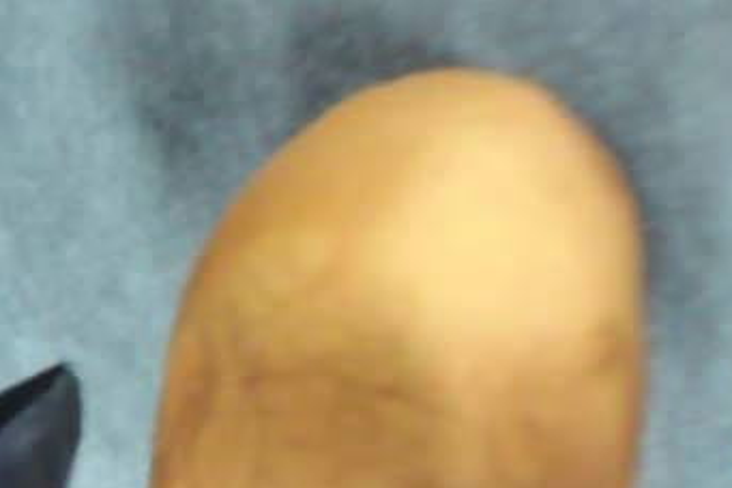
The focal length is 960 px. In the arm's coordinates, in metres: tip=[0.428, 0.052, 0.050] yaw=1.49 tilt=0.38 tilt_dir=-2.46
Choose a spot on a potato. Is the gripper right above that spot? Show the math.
Potato: pixel (400, 379)
Where the gripper would land: (434, 434)
Error right in the image ~ 0.003 m
Error up in the image ~ 0.015 m
Image right, in the arm's axes = (cos(yaw), sin(yaw)) = (cos(1.49), sin(1.49)) = (0.081, 0.997)
Image up, in the arm's axes = (-sin(yaw), cos(yaw)) = (-0.997, 0.081)
Move = error right * image right + error up * image up = 0.003 * (0.081, 0.997) + 0.015 * (-0.997, 0.081) = (-0.015, 0.004) m
Goal = tip + move = (0.428, 0.052) + (-0.015, 0.004) = (0.413, 0.056) m
Length of the move = sqrt((-0.015)**2 + 0.004**2) = 0.016 m
Lined up (within 0.02 m)? 0.016 < 0.02, so yes
